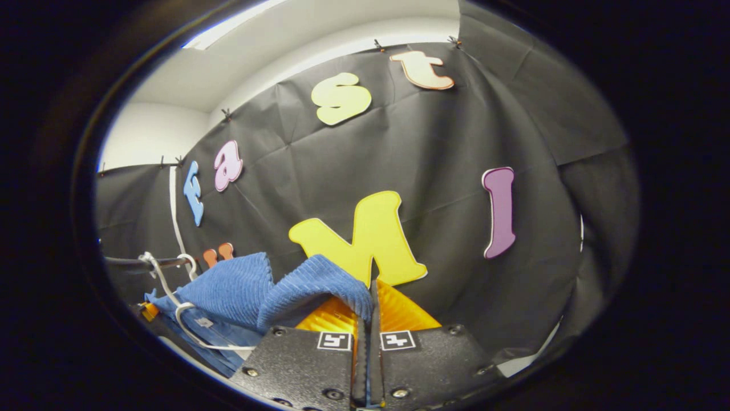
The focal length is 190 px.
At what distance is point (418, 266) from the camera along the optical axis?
469 millimetres

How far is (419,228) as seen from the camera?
46.8 centimetres

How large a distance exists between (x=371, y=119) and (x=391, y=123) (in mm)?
67

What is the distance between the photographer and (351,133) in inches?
20.51

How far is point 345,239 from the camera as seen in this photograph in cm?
50.4

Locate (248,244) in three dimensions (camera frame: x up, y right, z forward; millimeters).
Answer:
(-148, -445, 575)

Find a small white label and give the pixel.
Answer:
[204, 322]

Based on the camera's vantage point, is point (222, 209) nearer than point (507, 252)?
No

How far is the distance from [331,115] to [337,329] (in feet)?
2.107

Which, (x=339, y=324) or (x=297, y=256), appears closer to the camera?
(x=339, y=324)

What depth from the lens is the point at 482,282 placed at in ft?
1.491

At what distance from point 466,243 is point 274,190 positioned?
628 mm

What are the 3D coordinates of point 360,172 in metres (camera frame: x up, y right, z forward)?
(0.121, -0.016, 0.507)

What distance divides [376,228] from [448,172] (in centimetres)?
26.4

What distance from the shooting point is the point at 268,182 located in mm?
562

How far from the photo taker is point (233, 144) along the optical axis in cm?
58.9

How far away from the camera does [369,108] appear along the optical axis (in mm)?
513

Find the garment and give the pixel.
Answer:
(245, 288)
